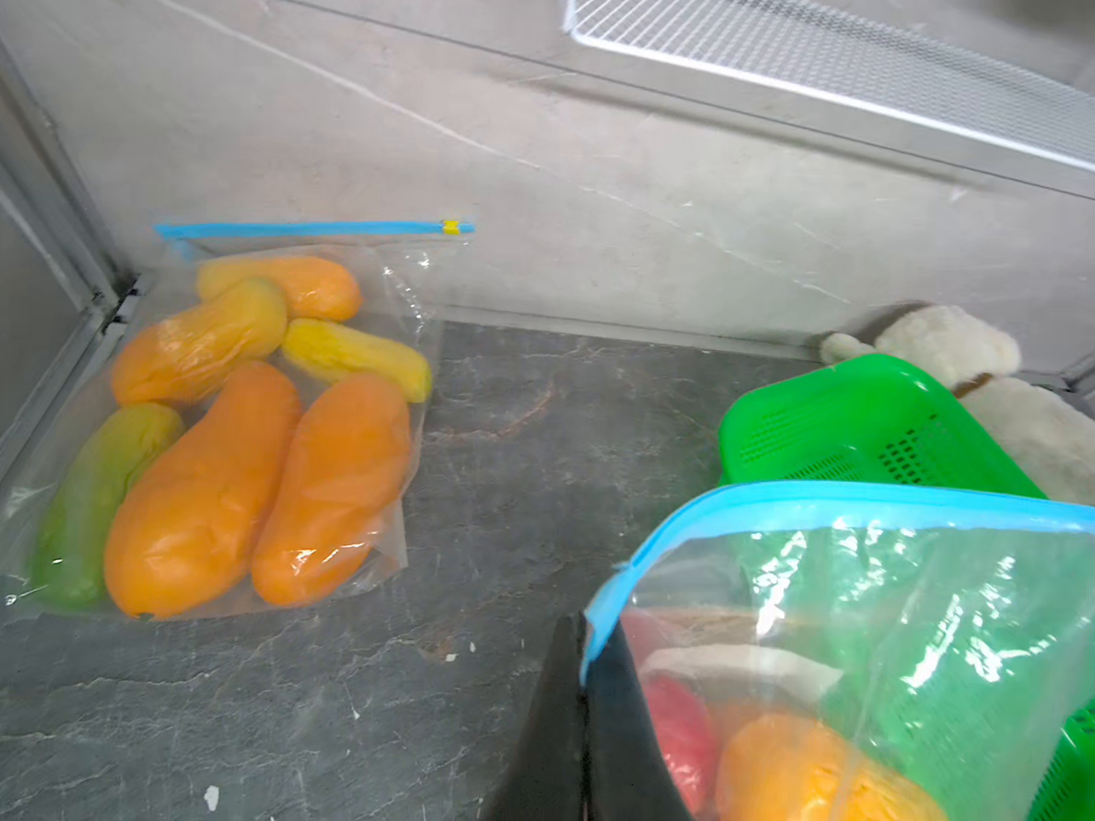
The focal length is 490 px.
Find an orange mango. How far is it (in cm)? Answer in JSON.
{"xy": [185, 529], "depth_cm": 25.4}
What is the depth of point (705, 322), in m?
0.565
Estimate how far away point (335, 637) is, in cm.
30.7
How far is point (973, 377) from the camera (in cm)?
49.9
